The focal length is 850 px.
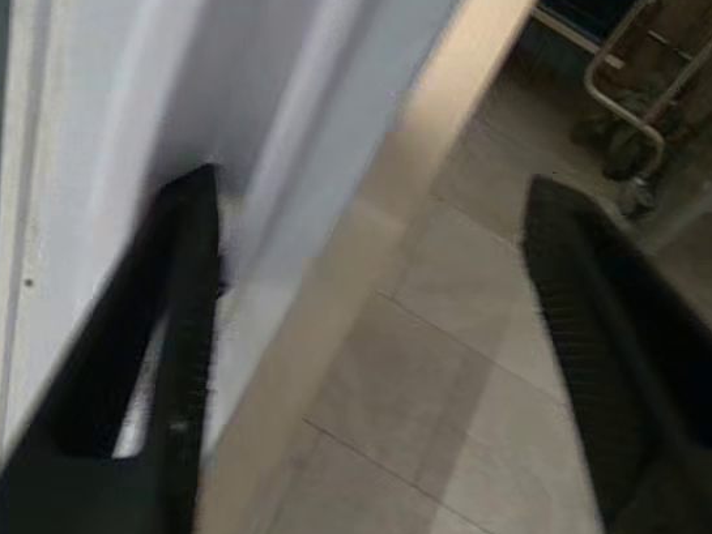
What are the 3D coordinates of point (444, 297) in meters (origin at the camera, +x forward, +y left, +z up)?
(1.929, -0.194, -0.066)

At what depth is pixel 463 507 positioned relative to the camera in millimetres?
1651

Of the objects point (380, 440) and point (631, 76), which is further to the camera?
point (631, 76)

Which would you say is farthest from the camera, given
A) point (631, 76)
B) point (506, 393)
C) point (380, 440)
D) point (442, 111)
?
point (631, 76)

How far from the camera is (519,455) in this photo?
1.774 meters

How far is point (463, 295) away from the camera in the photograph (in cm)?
195.5

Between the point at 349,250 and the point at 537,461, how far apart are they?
1.423 meters

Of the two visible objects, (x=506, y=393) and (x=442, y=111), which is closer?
(x=442, y=111)

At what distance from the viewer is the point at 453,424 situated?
5.742 ft

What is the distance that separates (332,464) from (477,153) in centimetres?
98.0

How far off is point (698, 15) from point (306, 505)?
1480 mm

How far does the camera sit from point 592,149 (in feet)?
7.984

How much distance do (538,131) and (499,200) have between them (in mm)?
343

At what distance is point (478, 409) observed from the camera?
5.897 feet

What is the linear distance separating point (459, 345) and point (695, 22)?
99.6cm

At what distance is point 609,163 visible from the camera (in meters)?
2.407

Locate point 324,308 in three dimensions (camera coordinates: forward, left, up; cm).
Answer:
(44.7, 1.7, -2.2)

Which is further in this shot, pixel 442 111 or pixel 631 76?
pixel 631 76

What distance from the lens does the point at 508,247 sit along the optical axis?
208.1cm

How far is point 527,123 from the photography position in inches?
93.83

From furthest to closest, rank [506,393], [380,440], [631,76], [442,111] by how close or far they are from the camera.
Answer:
[631,76] → [506,393] → [380,440] → [442,111]

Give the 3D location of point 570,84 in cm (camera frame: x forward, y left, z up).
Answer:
(253.8, -62.7, 54.1)

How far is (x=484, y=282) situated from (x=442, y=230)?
0.157 meters
